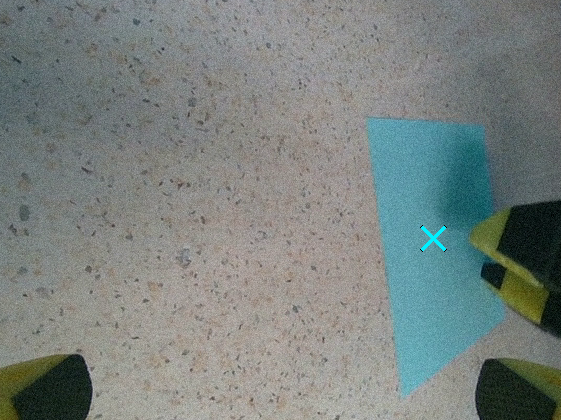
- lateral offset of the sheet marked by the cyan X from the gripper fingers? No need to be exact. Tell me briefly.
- That's 12 cm to the right.
